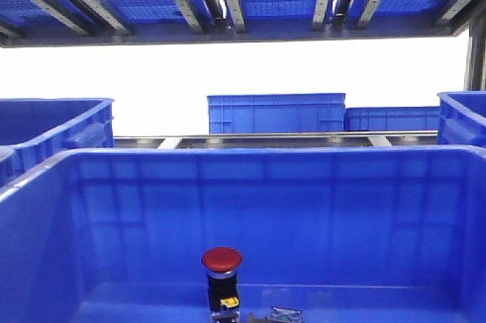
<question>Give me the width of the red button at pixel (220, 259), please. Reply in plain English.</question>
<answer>The physical width of the red button at pixel (220, 259) comes out to 3.7 cm.</answer>
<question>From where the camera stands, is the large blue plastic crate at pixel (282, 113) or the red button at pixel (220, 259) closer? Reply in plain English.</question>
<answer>The large blue plastic crate at pixel (282, 113) and the red button at pixel (220, 259) differ in depth, and the closer of them is the red button.</answer>
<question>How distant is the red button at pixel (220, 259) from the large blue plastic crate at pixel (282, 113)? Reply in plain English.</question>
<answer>The segment joining the large blue plastic crate at pixel (282, 113) and the red button at pixel (220, 259) has a length of 105.8 cm.</answer>
